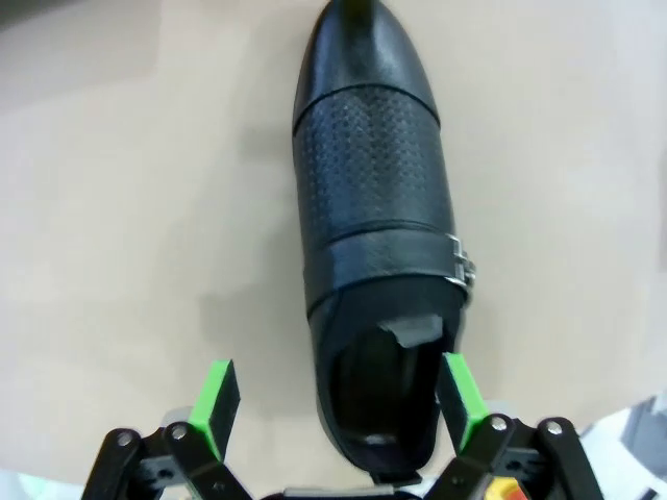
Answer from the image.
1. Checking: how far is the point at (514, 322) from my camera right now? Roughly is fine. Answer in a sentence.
In camera coordinates, the point at (514, 322) has a depth of 27 centimeters.
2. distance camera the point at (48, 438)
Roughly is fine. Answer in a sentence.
The z-distance from the camera to the point at (48, 438) is 24 centimeters.
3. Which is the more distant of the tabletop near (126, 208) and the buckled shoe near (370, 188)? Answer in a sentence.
Between the tabletop near (126, 208) and the buckled shoe near (370, 188), the more distant from the lens is the tabletop.
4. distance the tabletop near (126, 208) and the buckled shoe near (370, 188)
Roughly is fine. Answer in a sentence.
The buckled shoe near (370, 188) lies at a distance from the tabletop near (126, 208) of about 15 centimeters.
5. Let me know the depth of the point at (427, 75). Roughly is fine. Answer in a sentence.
The distance from the camera to the point at (427, 75) is 22 centimeters.
